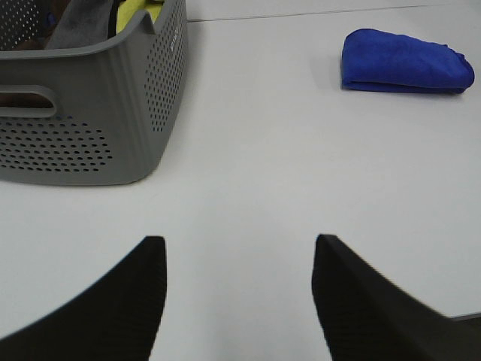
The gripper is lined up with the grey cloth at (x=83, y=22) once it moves 0.181 m left and 0.071 m up.
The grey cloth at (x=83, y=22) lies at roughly 0.448 m from the camera.
